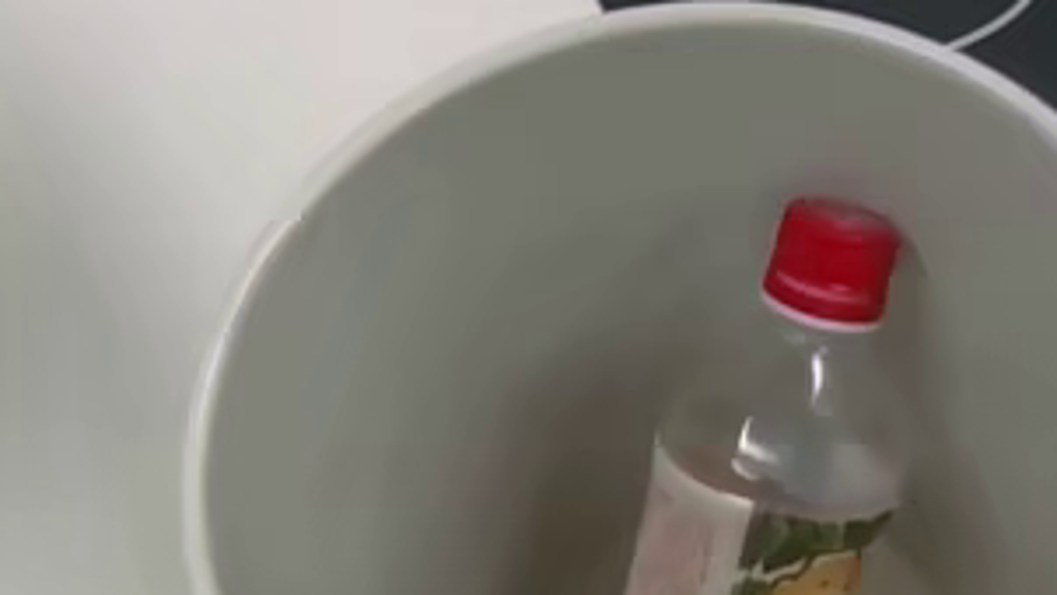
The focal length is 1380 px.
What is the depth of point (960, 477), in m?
0.42
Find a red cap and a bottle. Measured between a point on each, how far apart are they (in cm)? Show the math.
Red cap: at (817, 253), depth ≈ 34.2 cm
Bottle: at (761, 519), depth ≈ 34.9 cm
Difference across the image ≈ 6.7 cm
Depth difference = 34.9 - 34.2 = 0.7 cm
Total distance = √(difference across the image² + depth difference²) = √(6.7² + 0.7²) = 6.7 cm
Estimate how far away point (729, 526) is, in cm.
35.2
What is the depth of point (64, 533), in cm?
53.7
